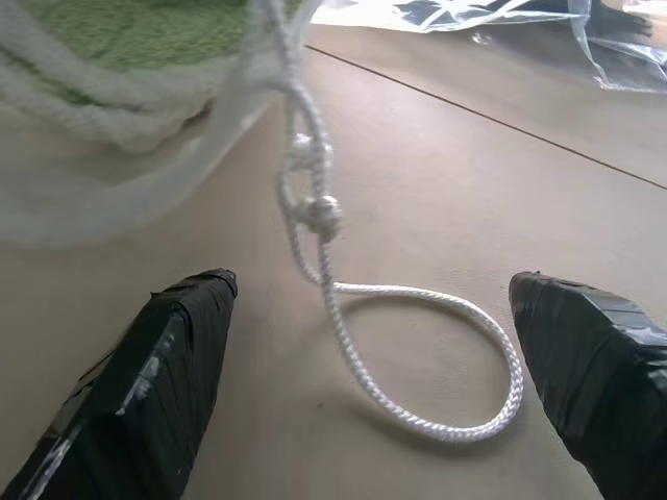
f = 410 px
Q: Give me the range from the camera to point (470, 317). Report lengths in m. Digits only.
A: 0.115
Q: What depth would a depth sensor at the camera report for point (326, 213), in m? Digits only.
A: 0.116
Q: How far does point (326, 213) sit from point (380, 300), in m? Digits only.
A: 0.029
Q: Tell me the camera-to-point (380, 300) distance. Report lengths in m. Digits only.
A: 0.114
